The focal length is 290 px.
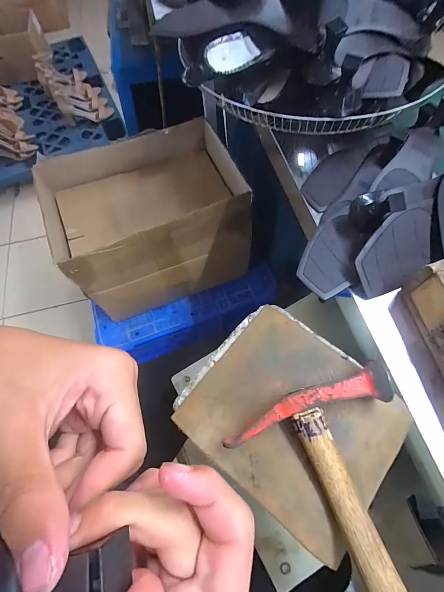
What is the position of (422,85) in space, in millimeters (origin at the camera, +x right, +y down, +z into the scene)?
(293, -308, 427)

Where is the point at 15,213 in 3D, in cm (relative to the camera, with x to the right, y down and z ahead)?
(-100.9, -40.4, 142.5)

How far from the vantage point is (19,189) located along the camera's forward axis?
1435mm

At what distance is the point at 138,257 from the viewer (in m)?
0.670

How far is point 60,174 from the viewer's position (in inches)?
29.10

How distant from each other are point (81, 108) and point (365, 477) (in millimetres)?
1919

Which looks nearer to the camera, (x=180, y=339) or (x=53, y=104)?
(x=180, y=339)

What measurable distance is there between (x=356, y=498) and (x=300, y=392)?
0.088 m

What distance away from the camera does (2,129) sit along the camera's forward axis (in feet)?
4.634

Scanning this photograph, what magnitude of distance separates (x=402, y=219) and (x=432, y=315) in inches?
4.67

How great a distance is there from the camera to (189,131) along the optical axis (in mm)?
740

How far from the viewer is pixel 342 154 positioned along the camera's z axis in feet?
1.494

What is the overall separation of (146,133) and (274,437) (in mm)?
731

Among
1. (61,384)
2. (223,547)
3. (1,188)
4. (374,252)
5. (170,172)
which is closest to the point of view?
(223,547)

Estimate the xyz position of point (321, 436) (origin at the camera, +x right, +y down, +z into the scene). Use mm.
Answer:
(82, 115, 240)

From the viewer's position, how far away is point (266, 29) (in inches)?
14.44

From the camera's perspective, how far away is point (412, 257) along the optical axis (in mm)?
354

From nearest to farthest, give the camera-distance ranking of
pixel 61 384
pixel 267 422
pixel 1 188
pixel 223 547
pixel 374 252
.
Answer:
pixel 223 547, pixel 61 384, pixel 267 422, pixel 374 252, pixel 1 188

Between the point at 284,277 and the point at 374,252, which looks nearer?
the point at 374,252

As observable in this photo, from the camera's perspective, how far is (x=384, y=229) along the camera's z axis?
346 mm

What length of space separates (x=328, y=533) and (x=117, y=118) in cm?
181.0

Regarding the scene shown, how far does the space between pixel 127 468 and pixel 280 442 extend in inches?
6.31

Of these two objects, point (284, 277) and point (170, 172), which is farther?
point (284, 277)
